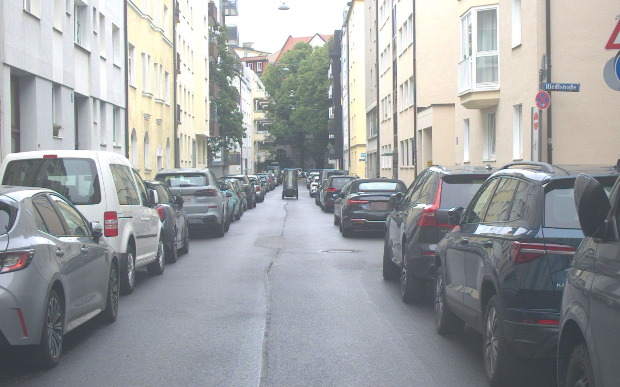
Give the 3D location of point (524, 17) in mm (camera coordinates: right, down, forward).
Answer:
(5415, -4280, 27664)

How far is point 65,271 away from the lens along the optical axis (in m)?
8.74

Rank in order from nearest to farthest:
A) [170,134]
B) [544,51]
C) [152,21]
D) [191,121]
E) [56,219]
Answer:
1. [56,219]
2. [544,51]
3. [152,21]
4. [170,134]
5. [191,121]

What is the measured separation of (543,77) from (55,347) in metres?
18.9

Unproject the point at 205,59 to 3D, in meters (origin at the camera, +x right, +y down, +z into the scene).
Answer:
(-6.57, -8.33, 71.13)

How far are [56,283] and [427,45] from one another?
4013 cm

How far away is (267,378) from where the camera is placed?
8195mm

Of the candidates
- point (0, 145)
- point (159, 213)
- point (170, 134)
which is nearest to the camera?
point (159, 213)

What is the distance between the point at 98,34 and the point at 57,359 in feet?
85.3

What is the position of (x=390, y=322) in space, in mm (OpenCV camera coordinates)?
(858, 1375, 11464)

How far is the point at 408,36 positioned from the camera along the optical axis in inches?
2190

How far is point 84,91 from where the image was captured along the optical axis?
3084 centimetres

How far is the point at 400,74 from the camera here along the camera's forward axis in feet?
197

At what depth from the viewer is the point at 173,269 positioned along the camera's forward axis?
16.9 m

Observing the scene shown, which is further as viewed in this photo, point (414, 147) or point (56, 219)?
point (414, 147)

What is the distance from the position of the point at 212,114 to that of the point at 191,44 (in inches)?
378

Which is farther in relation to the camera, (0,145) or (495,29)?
(495,29)

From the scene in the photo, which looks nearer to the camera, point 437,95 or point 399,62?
point 437,95

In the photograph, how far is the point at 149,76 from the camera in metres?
44.8

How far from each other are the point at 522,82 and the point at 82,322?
1996cm

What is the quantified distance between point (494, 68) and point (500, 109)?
1363mm

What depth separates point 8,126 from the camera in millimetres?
23251

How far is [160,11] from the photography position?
156ft
